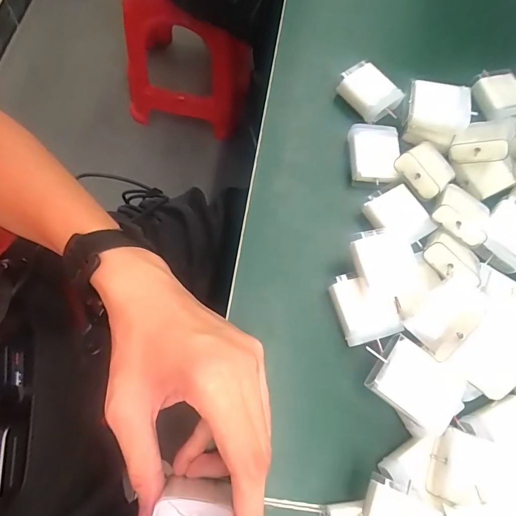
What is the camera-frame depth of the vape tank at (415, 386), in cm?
24.1
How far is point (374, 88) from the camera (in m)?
0.330
